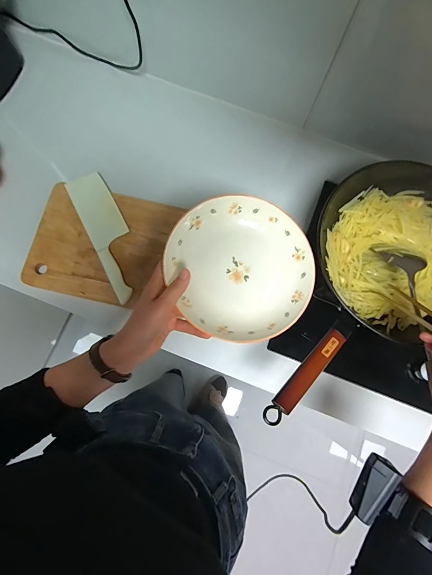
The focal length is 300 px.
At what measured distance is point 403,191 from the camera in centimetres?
61.1

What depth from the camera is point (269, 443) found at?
1210 mm

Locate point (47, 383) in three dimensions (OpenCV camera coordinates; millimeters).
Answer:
(-207, 118, 375)

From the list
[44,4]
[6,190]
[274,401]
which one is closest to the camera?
[274,401]

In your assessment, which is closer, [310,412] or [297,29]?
[297,29]

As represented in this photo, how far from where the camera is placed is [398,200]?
23.90 inches

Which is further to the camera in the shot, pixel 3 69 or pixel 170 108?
pixel 170 108

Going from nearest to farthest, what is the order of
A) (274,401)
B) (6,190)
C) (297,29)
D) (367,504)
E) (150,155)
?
(367,504) → (274,401) → (297,29) → (6,190) → (150,155)

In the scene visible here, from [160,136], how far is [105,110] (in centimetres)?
23.5

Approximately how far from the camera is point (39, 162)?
1.064 metres

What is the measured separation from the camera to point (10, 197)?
3.580ft

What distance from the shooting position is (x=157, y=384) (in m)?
0.864

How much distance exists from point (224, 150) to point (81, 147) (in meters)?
0.570

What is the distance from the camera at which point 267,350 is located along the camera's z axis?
0.658 meters

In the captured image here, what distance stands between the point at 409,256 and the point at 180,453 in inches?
20.68

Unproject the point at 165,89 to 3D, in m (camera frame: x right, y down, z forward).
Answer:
(-0.176, -0.690, 1.063)

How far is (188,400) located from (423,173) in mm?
1354

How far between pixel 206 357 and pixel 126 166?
0.966 meters

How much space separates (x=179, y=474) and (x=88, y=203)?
1.888 feet

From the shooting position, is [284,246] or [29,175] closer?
[284,246]

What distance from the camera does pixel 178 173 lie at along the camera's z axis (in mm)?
1362

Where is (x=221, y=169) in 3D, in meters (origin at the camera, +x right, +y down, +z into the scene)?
(0.025, -0.529, 1.364)

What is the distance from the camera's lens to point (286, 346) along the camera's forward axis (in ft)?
2.139
